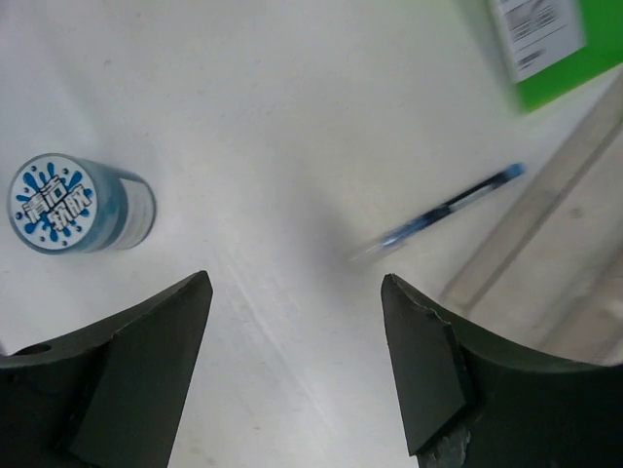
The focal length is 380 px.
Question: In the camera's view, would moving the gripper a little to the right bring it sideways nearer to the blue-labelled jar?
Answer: no

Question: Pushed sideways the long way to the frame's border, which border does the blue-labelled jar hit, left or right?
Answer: right

